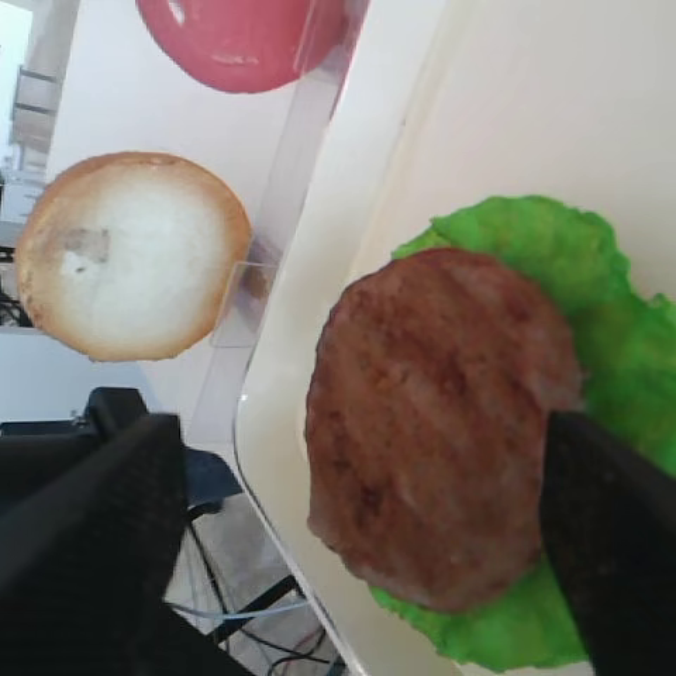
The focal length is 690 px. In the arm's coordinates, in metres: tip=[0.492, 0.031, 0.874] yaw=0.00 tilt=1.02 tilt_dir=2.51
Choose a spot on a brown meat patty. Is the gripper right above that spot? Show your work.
Brown meat patty: at (437, 510)
Where the gripper would land: (489, 452)
Gap right in the picture: about -0.011 m
Gap up in the picture: about -0.012 m
Picture right, in the arm's axes = (cos(yaw), sin(yaw)) = (cos(0.00), sin(0.00)) = (1.000, 0.000)
Picture up, in the arm's axes = (-sin(yaw), cos(yaw)) = (0.000, 1.000)
Move = gap right * picture right + gap up * picture up = -0.011 * (1.000, 0.000) + (-0.012) * (0.000, 1.000) = (-0.011, -0.012) m
Goal = tip + move = (0.492, 0.031) + (-0.011, -0.012) = (0.481, 0.019) m
Distance to move = sqrt((-0.011)^2 + (-0.012)^2) = 0.016 m
Lined up (within 0.02 m)? 0.016 < 0.02, so yes
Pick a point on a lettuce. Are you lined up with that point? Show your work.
Lettuce: at (637, 355)
Where the gripper would land: (489, 452)
Gap right in the picture: about 0.018 m
Gap up in the picture: about 0.021 m
Picture right, in the arm's axes = (cos(yaw), sin(yaw)) = (cos(0.00), sin(0.00)) = (1.000, 0.000)
Picture up, in the arm's axes = (-sin(yaw), cos(yaw)) = (0.000, 1.000)
Move = gap right * picture right + gap up * picture up = 0.018 * (1.000, 0.000) + 0.021 * (0.000, 1.000) = (0.018, 0.021) m
Goal = tip + move = (0.492, 0.031) + (0.018, 0.021) = (0.510, 0.052) m
Distance to move = sqrt(0.018^2 + 0.021^2) = 0.028 m
Lined up (within 0.02 m)? 0.028 >= 0.02, so no
